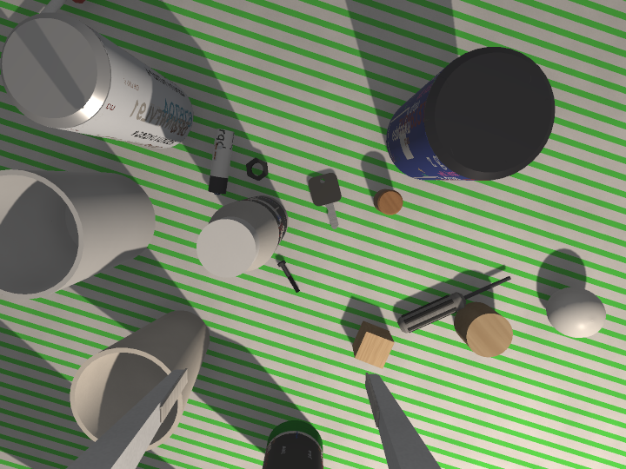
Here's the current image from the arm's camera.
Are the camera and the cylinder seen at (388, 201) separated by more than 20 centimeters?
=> yep
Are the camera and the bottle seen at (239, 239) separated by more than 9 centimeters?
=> yep
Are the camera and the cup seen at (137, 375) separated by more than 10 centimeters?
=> yep
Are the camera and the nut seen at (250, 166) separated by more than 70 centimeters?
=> nope
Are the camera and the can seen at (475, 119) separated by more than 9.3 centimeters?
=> yep
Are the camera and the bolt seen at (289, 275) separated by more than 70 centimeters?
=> nope
